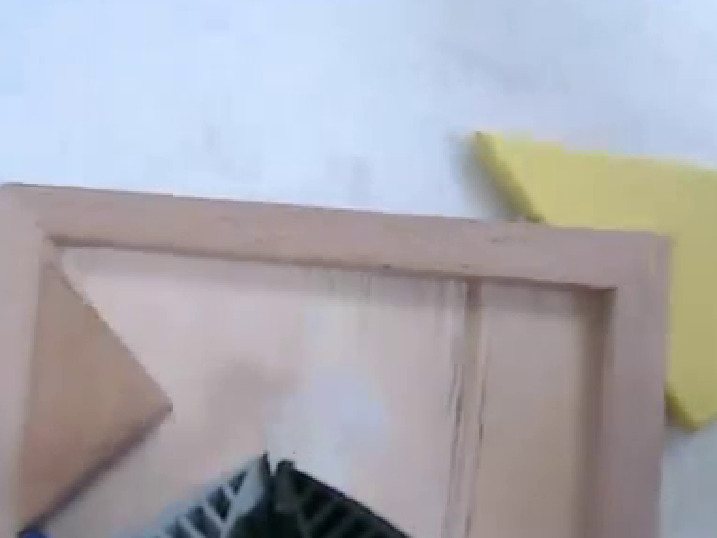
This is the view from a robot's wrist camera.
Operator: Compute the depth of the square wooden tray at pixel (325, 231) in camera coordinates. [centimeters]
Robot: 16.7
Operator: Estimate the distance from the camera to the plain wooden triangle at pixel (79, 388). [centimeters]
Robot: 16.5
Operator: Distance of pixel (267, 263) from the lens (centimeters)?
Robot: 16.8
Operator: Pixel (575, 8) closer than 8.1 centimeters to the lens? Return a boolean.
Robot: false
Operator: Where along the depth axis is pixel (676, 375), counting from the camera (centimeters)?
Robot: 16.4
Operator: Estimate the distance that separates the square wooden tray at pixel (325, 231) and pixel (276, 17). [centimeters]
Robot: 4.8
